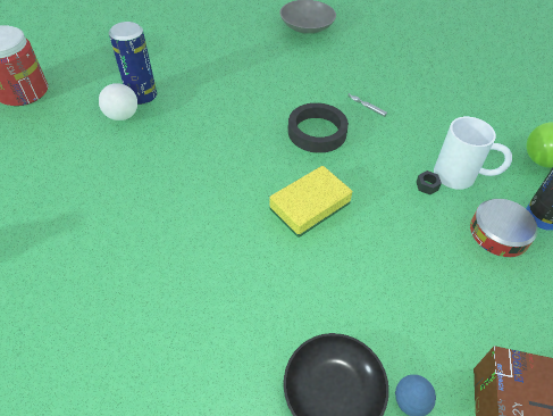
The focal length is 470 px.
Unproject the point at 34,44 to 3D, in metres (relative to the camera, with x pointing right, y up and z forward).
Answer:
(-0.484, 0.328, 0.957)

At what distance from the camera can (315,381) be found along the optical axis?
535 millimetres

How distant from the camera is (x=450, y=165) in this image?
0.698 meters

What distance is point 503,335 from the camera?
57.3 centimetres

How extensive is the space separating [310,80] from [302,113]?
0.125 m

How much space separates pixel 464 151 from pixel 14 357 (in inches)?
25.01

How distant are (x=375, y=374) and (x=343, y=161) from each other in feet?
1.147

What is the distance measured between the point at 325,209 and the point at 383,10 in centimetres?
64.5

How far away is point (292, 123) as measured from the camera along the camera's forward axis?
2.563 ft

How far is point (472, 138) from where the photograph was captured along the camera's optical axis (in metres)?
0.715

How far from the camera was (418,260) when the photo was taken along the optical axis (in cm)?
64.1

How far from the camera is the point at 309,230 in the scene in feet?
2.196

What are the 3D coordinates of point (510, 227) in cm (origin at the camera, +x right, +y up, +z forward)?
(32.4, -2.7, 63.4)

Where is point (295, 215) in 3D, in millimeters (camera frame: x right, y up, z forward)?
(28, -10, 651)

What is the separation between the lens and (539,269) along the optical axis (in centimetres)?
63.2

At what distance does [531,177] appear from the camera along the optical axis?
0.741 metres
